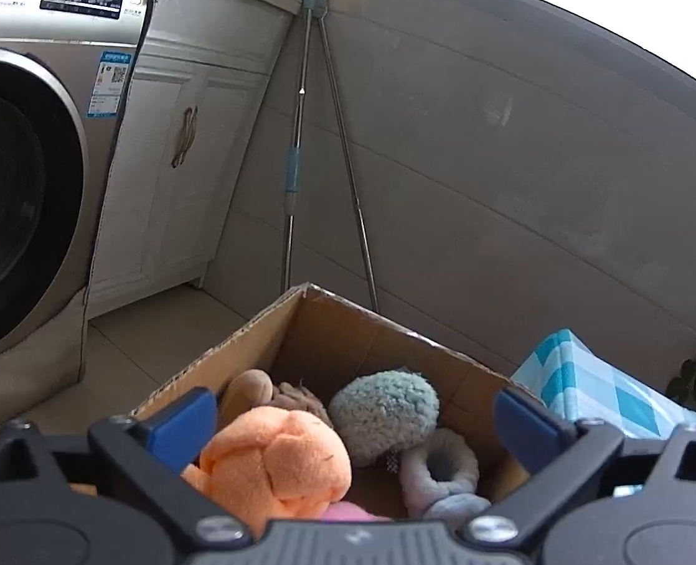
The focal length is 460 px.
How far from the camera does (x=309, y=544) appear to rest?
0.186 ft

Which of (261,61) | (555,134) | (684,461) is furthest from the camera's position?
(261,61)

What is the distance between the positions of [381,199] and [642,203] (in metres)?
0.589

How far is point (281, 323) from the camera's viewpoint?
339 millimetres

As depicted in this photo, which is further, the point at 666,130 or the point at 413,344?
the point at 666,130

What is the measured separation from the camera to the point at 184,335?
1105 mm

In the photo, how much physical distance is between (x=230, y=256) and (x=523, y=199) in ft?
2.562

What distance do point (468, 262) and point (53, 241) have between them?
830mm

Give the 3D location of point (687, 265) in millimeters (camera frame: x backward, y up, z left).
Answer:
(-806, 36, -734)

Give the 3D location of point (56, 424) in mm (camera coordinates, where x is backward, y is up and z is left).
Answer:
(-724, -269, 555)

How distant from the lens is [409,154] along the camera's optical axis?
100.7 cm

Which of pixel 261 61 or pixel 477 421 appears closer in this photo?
pixel 477 421

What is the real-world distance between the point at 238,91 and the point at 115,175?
382 millimetres

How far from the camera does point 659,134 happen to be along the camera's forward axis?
2.533 ft

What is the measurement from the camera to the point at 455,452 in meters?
0.318

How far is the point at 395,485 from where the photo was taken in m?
0.317

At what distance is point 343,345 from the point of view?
35.0cm

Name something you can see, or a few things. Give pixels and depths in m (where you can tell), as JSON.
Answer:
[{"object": "round grey-green fuzzy ball", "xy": [384, 407], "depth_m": 0.297}, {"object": "pale grey rope ring", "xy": [440, 463]}, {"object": "orange knotted plush toy", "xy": [275, 463], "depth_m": 0.211}]
